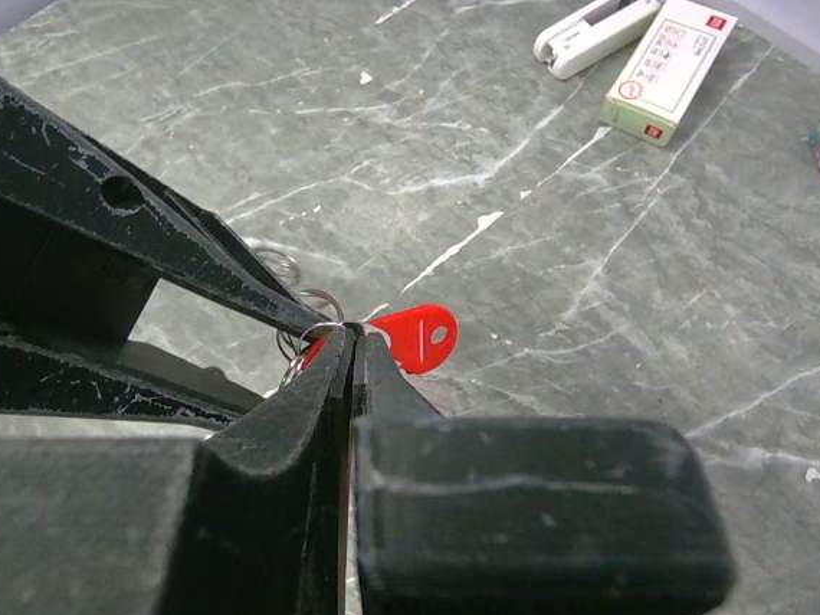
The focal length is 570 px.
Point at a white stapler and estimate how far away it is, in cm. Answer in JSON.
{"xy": [617, 18], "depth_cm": 46.0}
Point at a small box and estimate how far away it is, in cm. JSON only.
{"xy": [649, 97], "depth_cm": 42.0}
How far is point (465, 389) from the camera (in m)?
0.391
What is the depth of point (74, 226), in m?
0.126
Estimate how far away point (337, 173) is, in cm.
47.1
